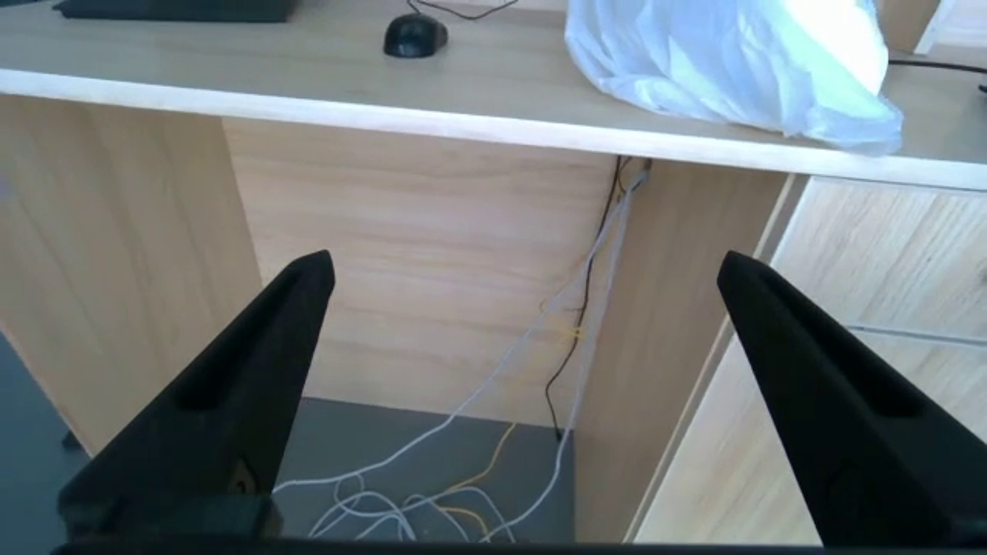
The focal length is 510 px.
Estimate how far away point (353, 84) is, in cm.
39.9
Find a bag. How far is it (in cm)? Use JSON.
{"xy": [741, 63], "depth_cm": 32.3}
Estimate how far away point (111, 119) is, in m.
0.663
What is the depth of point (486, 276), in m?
0.978
